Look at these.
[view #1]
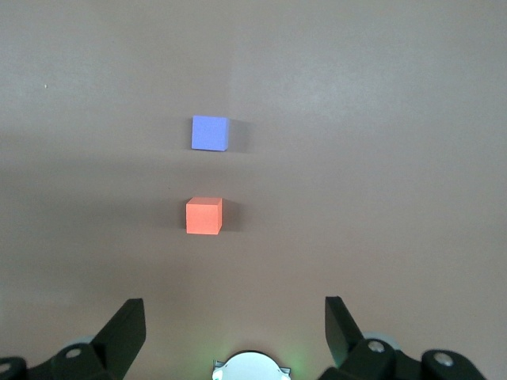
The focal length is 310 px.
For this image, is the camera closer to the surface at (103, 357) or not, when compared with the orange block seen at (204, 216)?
yes
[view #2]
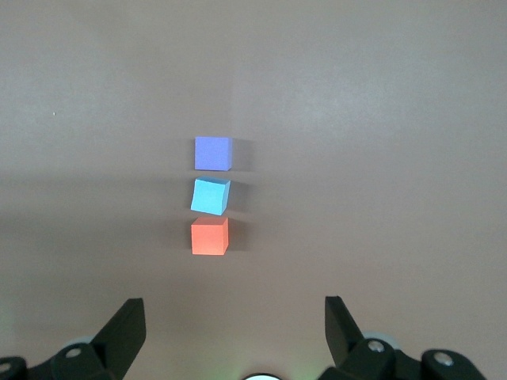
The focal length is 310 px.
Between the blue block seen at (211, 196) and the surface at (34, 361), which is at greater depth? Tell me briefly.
The surface at (34, 361) is the farther one.
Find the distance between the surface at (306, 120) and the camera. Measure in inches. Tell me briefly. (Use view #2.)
I'd say 23.4 inches.
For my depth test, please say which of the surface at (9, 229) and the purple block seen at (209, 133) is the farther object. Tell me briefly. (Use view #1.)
Probably the surface at (9, 229).
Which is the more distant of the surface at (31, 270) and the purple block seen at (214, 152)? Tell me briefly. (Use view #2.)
Looks like the surface at (31, 270).
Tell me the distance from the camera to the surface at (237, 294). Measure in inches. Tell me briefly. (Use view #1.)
Approximately 27.6 inches.
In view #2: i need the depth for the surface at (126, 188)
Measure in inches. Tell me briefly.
It's 25.6 inches away.
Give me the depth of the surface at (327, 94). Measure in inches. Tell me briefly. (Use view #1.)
It's 23.4 inches away.
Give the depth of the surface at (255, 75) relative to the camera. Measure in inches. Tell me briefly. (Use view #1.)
Estimated at 23.3 inches.
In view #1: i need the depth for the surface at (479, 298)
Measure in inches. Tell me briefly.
I'd estimate 26.6 inches.
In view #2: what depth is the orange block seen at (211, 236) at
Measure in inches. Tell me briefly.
Its depth is about 23.2 inches.
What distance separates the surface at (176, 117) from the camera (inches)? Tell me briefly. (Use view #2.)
24.1 inches from the camera.
